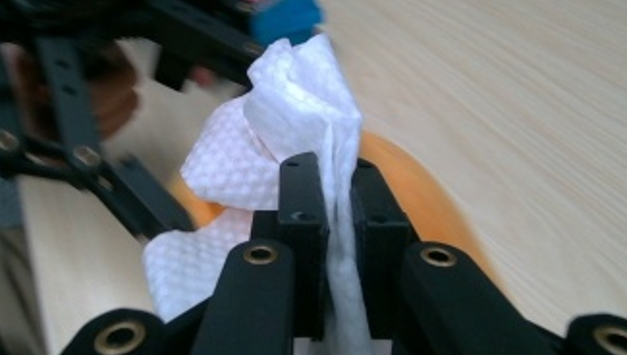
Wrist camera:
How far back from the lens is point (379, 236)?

Approximately 0.077 metres.

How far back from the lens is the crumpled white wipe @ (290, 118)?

Approximately 0.113 metres.

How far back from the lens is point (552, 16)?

Approximately 0.385 metres.

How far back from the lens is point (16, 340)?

Approximately 0.290 metres.

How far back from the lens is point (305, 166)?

Approximately 0.094 metres.

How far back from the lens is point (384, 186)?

Approximately 0.091 metres.

